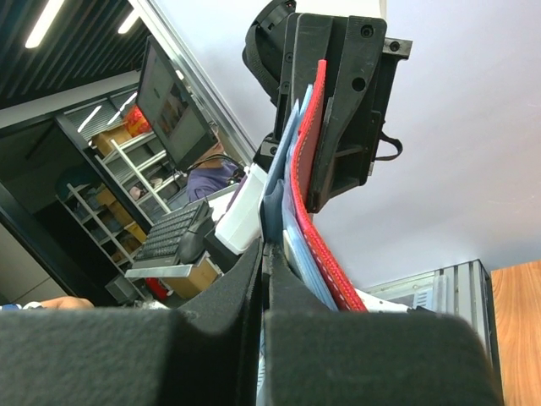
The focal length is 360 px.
The camera is separated from pixel 87,280 by 4.047 metres.
For pixel 404,209 versus pixel 109,59, the deeper object is pixel 109,59.
The distance from the camera to pixel 513,44 is 0.515 metres.
In this photo, of pixel 250,216 and pixel 72,83, the more distant one is pixel 72,83.
The estimated depth of pixel 259,53 from the camera is 0.316 metres.
